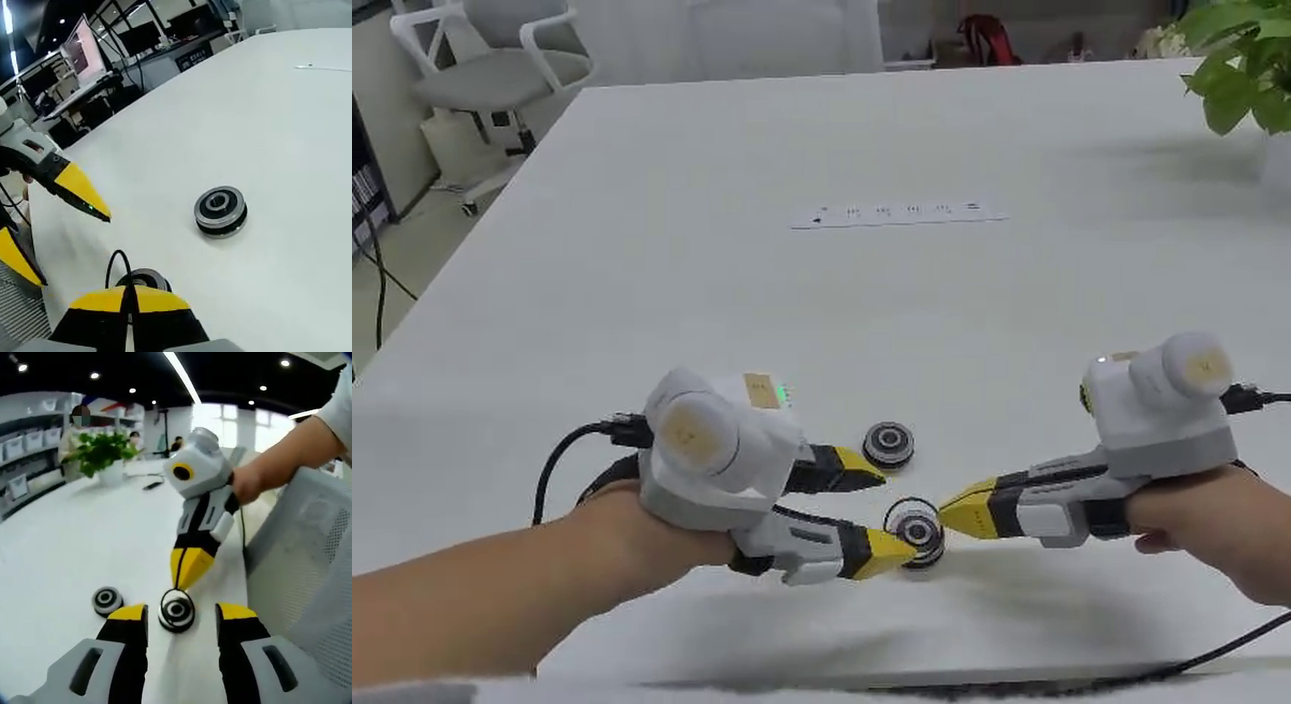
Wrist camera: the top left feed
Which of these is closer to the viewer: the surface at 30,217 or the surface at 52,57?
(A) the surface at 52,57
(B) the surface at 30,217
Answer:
B
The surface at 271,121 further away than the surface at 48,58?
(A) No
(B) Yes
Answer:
A
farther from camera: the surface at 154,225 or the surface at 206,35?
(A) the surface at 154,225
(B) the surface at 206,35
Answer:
B
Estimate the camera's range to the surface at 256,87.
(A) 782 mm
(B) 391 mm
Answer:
B
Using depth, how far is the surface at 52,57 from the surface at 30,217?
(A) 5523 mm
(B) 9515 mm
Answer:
A
